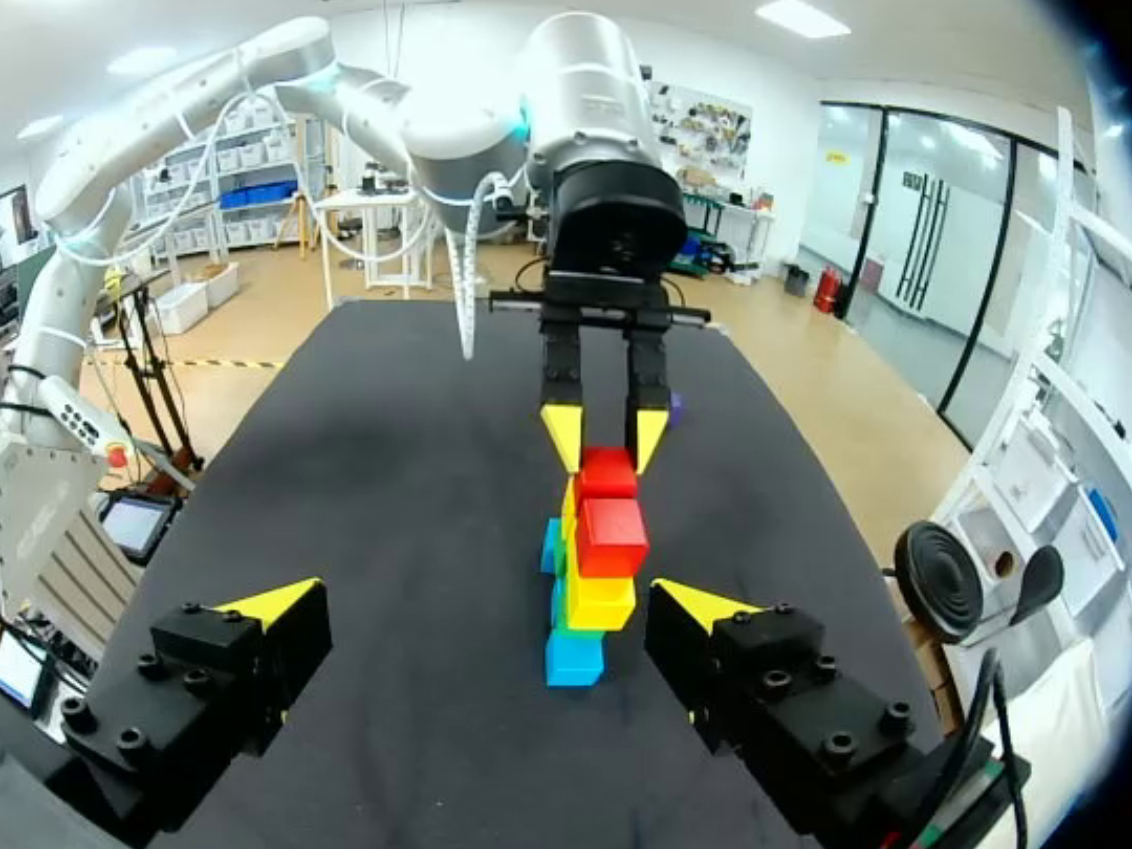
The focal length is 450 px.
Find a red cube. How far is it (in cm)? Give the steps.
Pixel: (608, 531)
Edges: (612, 499), (612, 577)
Size in pixels = 577 - 499 = 78 px
Real size ≈ 3.9 cm
Depth = focal length · real size / size in pixels = 450 · 3.9 / 78 = 22.5 cm
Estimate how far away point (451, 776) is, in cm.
19.6
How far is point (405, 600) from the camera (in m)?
0.29
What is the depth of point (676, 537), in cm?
35.2
